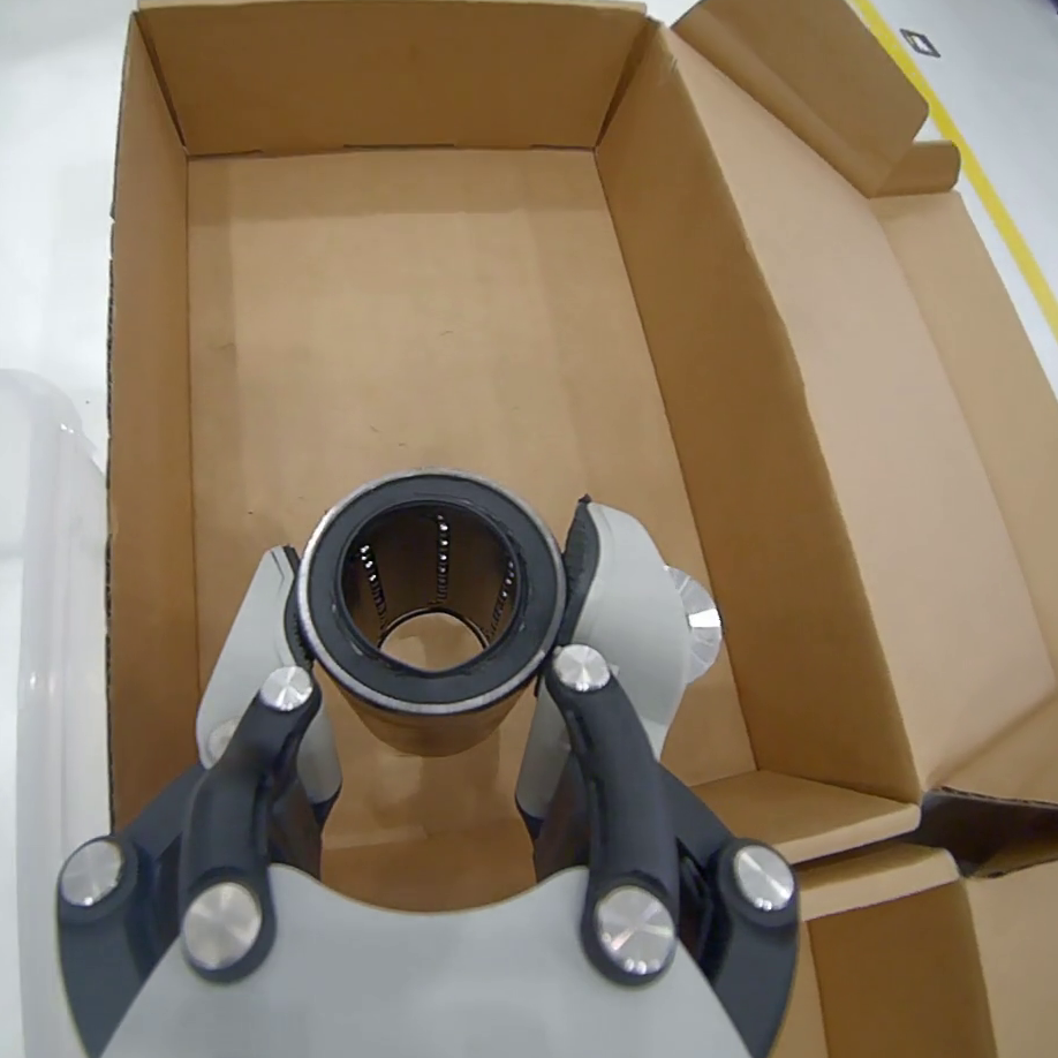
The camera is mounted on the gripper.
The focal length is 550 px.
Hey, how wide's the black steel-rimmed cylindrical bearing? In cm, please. 4.9cm or so.
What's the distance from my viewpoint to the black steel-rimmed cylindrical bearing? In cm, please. Maybe 10.1cm.
